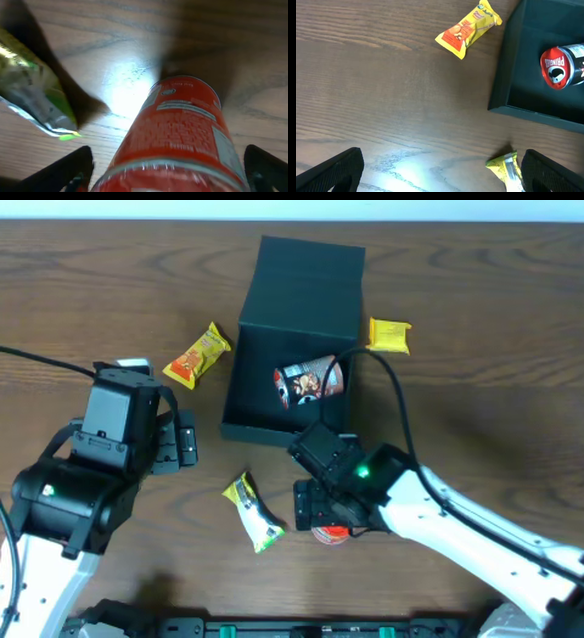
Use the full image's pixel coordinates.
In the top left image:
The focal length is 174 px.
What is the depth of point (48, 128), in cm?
13.4
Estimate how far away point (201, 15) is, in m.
0.13
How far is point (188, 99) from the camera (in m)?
0.10
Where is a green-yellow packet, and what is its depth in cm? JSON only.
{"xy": [29, 90], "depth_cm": 13.1}
